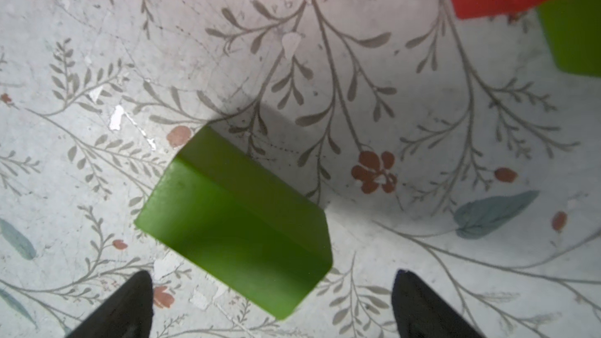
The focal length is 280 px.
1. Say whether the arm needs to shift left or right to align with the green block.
Left.
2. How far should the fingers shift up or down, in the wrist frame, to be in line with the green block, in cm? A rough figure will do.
Up 2 centimeters.
